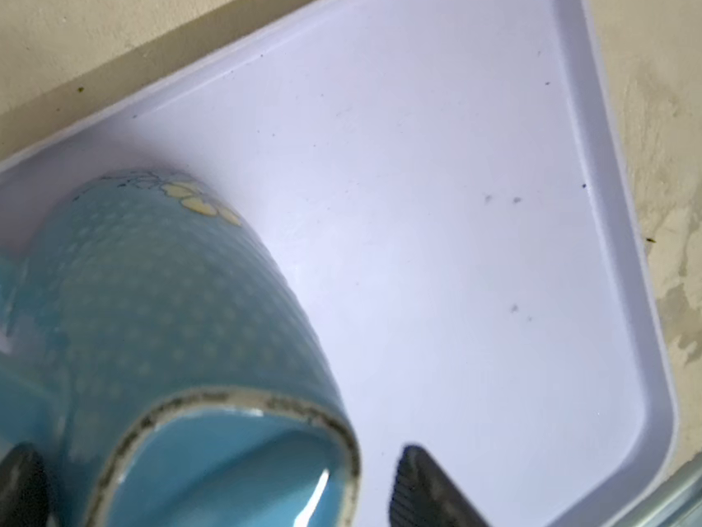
The range from the camera to point 278,9 is 18 centimetres.
Point 104,13 sits 15 centimetres from the camera.
Along the camera's viewing axis, point 348,497 is 10 centimetres out.
Between point 383,137 and point 138,91, the distance is 9 centimetres.
From where the picture was taken, point 138,91 is about 16 centimetres away.
